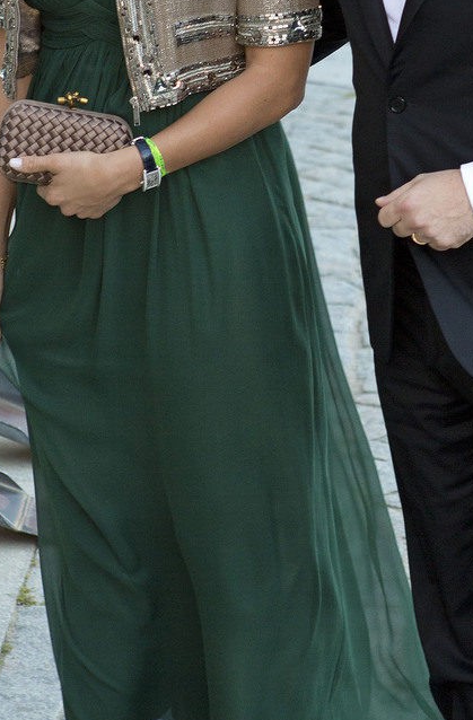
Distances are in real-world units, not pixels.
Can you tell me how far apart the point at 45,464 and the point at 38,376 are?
0.15 meters

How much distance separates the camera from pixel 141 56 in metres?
3.03

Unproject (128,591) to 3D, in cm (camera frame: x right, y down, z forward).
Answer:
(-19, 40, 335)

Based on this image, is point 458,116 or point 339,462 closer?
point 458,116

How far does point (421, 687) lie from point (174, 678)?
466mm

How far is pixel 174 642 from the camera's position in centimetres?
343

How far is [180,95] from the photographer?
10.1 feet

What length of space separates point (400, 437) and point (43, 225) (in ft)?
2.28

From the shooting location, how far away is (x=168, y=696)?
3461 mm

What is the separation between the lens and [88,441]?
10.8 feet

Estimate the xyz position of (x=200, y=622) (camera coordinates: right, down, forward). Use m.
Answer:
(-0.06, 0.46, 3.38)

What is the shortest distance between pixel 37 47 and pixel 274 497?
864 mm

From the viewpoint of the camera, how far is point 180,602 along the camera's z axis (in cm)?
340

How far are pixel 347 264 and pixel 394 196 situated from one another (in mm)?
3733

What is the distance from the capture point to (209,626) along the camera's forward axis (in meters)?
3.32

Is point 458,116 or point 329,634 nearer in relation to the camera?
point 458,116

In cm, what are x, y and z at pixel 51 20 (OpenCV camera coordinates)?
(-31, -56, 315)

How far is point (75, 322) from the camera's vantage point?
3.22 metres

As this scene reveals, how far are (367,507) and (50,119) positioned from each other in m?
0.95

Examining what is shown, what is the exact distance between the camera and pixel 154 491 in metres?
3.30

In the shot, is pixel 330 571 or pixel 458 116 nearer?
pixel 458 116
